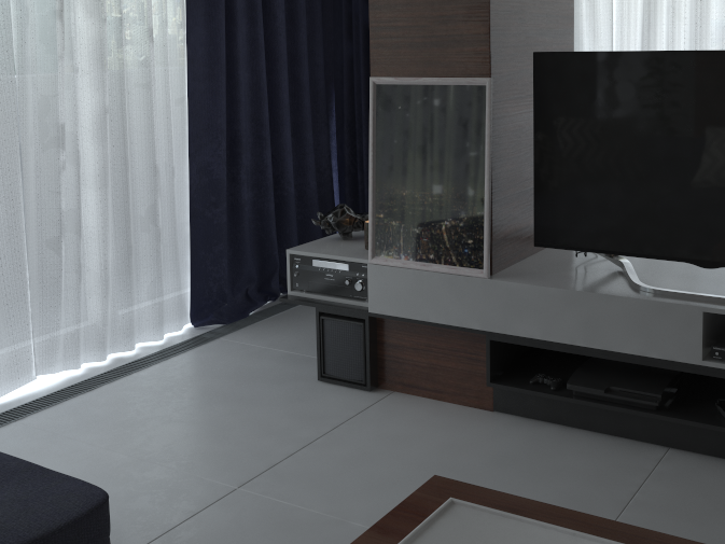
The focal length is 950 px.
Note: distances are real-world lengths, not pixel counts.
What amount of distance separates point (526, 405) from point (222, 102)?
207cm

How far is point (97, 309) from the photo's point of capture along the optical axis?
4.11m

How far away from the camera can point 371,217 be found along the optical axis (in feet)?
11.7

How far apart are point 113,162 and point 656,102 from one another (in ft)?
7.48

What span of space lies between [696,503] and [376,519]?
92 centimetres

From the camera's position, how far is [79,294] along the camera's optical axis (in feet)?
13.1

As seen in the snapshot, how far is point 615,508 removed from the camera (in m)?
2.81

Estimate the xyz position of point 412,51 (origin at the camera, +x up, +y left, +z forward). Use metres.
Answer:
(0.80, -0.18, 3.37)

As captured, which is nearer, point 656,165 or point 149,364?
point 656,165

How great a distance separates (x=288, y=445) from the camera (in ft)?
10.8

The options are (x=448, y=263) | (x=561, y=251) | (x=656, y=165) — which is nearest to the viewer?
(x=656, y=165)

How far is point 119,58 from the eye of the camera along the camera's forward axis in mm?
4001

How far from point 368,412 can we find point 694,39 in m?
2.26

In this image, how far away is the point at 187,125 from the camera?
4387mm

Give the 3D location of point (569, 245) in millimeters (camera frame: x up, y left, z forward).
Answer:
(95, -733, 3367)

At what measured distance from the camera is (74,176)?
3903 mm

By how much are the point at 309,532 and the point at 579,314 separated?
1123 mm

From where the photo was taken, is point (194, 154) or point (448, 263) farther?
point (194, 154)

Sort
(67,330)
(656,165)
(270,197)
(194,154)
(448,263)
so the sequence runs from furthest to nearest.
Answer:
(270,197) > (194,154) > (67,330) > (448,263) > (656,165)

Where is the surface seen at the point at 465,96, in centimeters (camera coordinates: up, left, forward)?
(61, -36, 328)

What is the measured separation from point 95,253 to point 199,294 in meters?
0.70

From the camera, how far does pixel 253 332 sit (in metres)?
4.53

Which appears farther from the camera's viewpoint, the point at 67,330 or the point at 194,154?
the point at 194,154
